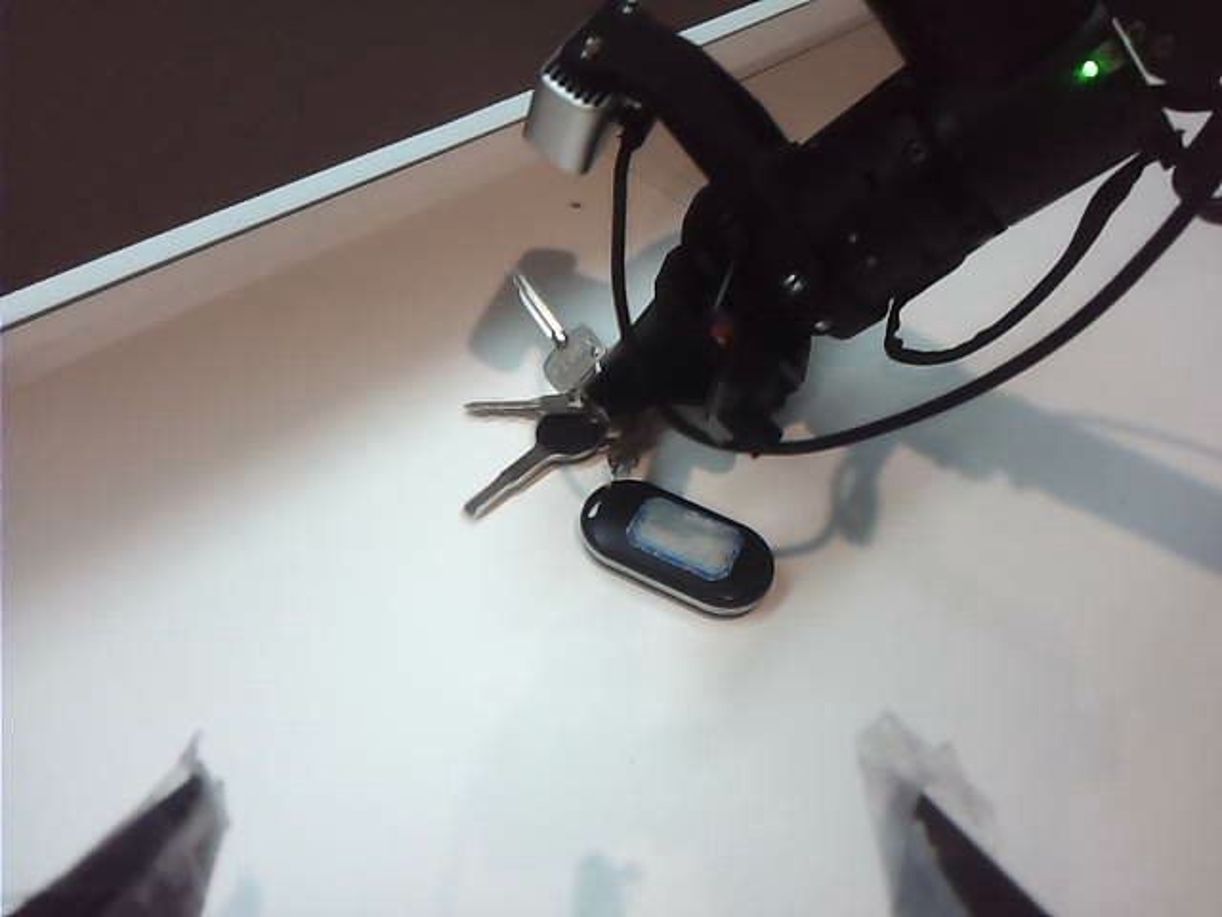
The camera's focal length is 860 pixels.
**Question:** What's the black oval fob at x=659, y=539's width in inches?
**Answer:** The black oval fob at x=659, y=539: about 1.3 inches.

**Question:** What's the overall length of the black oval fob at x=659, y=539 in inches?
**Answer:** Estimated 2.7 inches.

